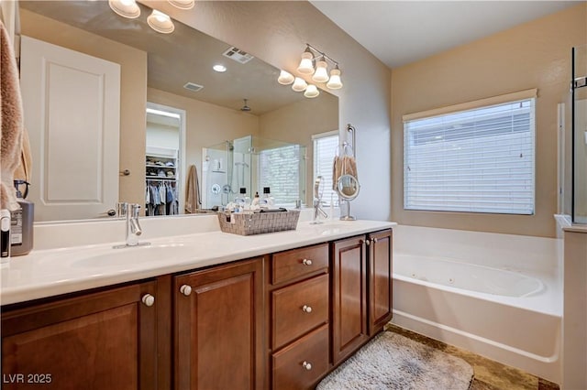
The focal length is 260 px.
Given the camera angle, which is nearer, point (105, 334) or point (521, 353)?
point (105, 334)

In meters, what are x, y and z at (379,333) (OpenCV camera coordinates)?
(0.67, 1.09, 2.05)

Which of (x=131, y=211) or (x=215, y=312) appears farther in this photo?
(x=131, y=211)

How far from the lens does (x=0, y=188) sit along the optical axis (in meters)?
0.67

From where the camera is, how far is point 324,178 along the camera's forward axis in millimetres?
2346

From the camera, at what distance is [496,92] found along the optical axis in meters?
2.55

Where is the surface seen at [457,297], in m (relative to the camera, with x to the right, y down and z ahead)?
(1.19, 0.75, 1.90)

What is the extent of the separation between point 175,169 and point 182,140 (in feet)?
0.55

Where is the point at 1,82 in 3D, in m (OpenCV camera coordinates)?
(-0.74, -0.28, 0.66)

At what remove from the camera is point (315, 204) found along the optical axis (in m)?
2.18

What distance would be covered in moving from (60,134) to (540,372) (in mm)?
2822

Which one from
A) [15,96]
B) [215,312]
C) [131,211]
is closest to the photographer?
[15,96]

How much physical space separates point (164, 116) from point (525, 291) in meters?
2.94

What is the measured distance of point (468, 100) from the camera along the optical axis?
2713 mm

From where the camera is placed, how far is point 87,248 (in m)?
1.07

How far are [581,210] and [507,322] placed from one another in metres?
0.81

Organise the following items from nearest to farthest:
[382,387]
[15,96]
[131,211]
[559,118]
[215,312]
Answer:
[15,96], [215,312], [131,211], [382,387], [559,118]

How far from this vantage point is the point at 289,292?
122 cm

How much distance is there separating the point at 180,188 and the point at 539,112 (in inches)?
120

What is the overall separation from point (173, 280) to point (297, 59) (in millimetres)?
1892

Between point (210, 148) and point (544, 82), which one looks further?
point (544, 82)

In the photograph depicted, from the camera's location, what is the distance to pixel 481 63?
104 inches

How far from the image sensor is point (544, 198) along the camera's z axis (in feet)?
7.67
